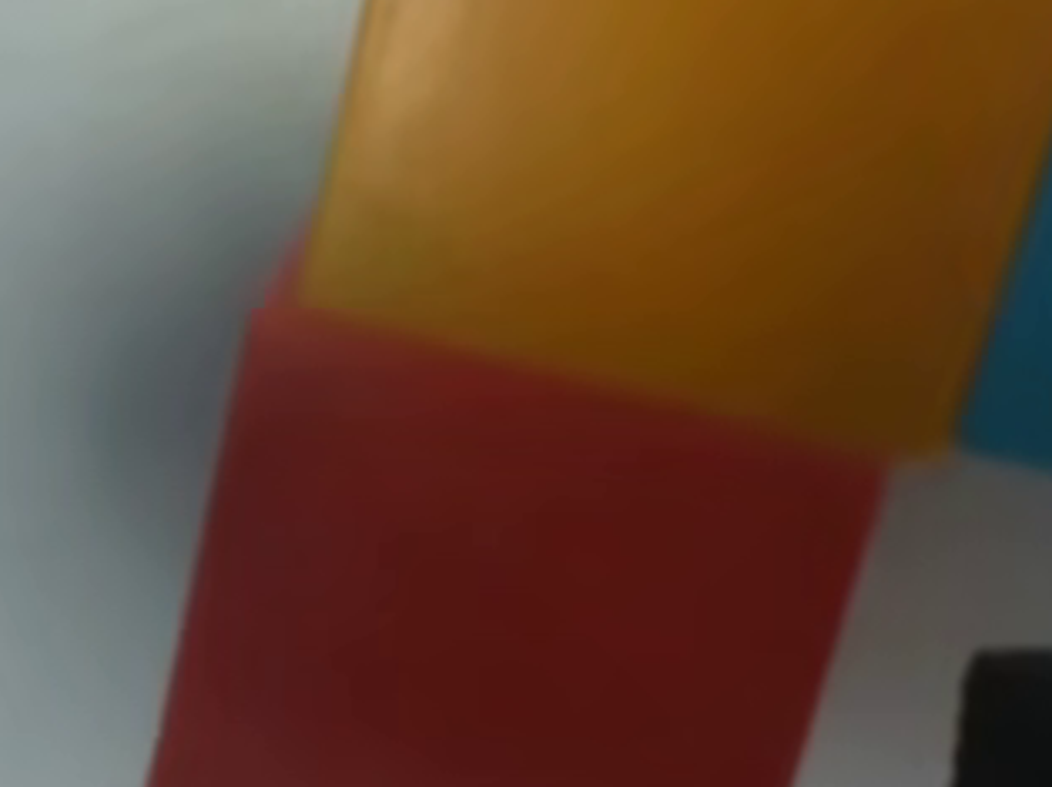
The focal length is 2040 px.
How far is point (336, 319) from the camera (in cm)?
12.5
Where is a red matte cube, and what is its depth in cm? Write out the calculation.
Location: (514, 624)
Edge pixels: (200, 572), (801, 739)
Apparent size = √((801 - 200)² + (739 - 572)²) = 624 px
True size ≈ 3.9 cm
Depth = focal length × true size / apparent size = 2040 × 3.9 / 624 = 12.8 cm
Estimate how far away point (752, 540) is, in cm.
12.5
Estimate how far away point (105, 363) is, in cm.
17.3
